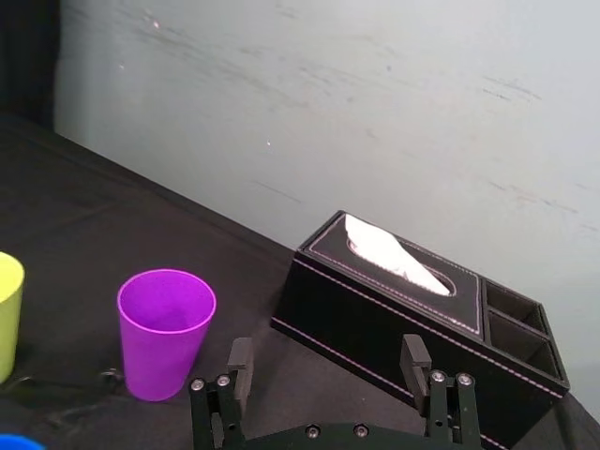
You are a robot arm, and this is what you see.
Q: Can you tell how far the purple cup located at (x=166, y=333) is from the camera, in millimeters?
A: Around 226 mm.
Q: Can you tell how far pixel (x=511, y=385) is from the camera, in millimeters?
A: Around 292 mm.
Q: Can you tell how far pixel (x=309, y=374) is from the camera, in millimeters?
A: Around 337 mm.
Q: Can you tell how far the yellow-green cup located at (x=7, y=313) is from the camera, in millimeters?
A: Around 219 mm.
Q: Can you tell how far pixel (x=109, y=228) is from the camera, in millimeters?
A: Around 431 mm.
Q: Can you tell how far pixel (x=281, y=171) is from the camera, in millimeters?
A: Around 760 mm.
